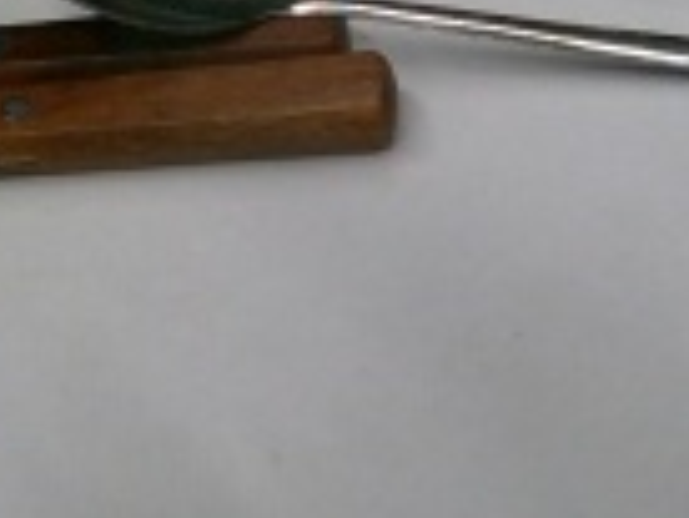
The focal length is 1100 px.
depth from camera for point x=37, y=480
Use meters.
Roughly 0.145 m.
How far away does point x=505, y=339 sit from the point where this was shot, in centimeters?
Close to 15.2 cm.
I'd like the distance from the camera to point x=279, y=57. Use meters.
Estimated at 0.183 m.
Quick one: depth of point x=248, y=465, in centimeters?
Roughly 14.3 cm from the viewpoint.
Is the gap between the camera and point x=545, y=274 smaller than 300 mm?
Yes.
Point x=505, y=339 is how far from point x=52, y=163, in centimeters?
Best guess: 7.9 cm.
